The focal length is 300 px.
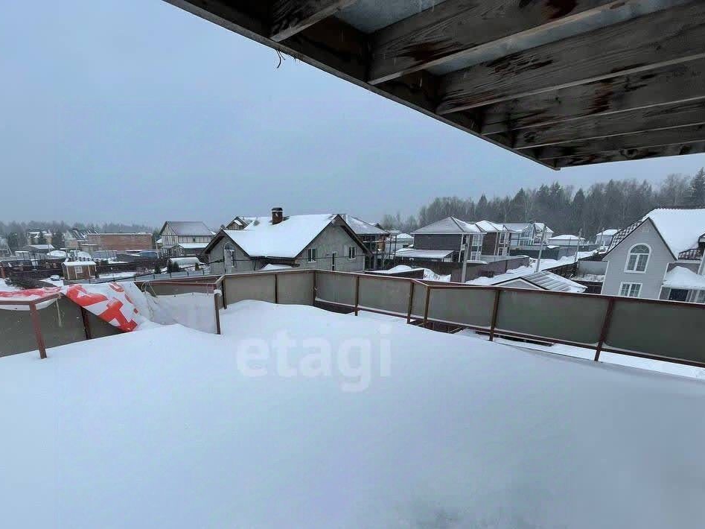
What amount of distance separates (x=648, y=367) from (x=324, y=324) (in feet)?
16.5

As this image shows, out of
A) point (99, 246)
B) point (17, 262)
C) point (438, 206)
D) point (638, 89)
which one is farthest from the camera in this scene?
point (438, 206)

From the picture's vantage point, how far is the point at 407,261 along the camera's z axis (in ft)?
77.7

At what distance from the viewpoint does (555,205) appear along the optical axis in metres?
41.5

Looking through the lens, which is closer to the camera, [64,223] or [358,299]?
[358,299]

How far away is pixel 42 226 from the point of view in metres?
50.2

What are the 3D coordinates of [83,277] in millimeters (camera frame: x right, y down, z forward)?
(-16548, 859, 15974)

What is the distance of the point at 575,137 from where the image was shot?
10.6ft

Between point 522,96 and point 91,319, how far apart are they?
19.7 feet

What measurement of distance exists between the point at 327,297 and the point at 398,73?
17.5 ft

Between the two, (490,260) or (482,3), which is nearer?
(482,3)

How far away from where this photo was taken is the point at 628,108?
2.44m

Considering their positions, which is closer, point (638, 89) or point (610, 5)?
point (610, 5)

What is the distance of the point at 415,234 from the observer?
26042 mm

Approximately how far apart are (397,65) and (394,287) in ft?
14.4

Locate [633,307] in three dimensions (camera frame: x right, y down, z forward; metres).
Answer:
(3.50, 0.56, 4.36)

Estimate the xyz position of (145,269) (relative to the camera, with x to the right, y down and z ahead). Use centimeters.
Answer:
(-1476, 41, 1901)

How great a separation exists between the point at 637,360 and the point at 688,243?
1167 centimetres

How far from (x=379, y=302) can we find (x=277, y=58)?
487 cm

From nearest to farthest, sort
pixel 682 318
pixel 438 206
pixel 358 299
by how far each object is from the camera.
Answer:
pixel 682 318, pixel 358 299, pixel 438 206

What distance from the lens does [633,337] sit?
175 inches

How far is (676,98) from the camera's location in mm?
2282

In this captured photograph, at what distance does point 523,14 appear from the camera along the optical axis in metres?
1.53
